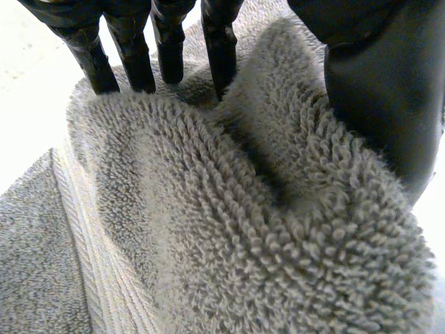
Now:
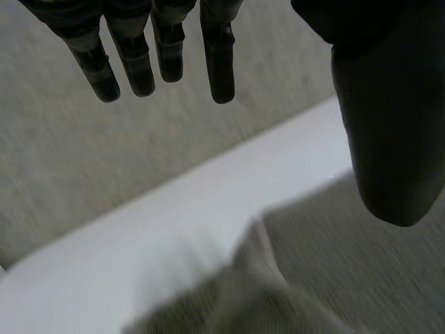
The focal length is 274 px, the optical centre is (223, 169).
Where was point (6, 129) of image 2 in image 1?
out of view
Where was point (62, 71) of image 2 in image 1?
out of view
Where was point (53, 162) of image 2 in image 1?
out of view
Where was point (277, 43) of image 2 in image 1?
out of view
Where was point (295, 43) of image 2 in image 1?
out of view
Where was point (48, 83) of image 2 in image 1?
out of view
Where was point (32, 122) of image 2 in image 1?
out of view
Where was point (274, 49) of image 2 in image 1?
out of view
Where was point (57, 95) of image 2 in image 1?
out of view
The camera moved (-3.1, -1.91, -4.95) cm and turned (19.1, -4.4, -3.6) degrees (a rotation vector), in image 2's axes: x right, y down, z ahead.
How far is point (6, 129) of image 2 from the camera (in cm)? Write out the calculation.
Same point in image 1: out of view, so can't triangulate
Estimated depth ≈ 52.2 cm
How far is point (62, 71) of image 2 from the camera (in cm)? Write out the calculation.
Same point in image 1: out of view, so can't triangulate
Estimated depth ≈ 53.5 cm
